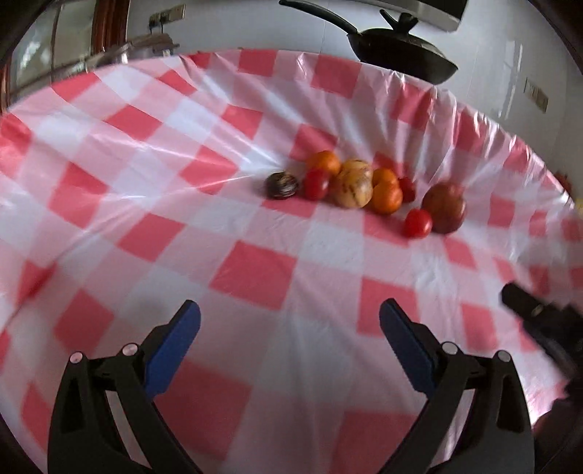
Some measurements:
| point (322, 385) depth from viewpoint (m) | 0.118 |
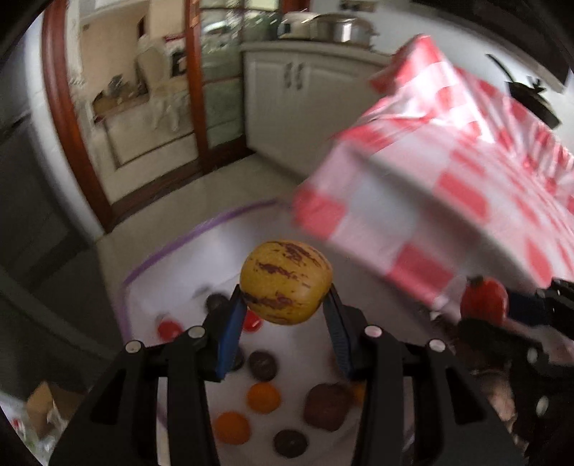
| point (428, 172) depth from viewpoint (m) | 0.158 |
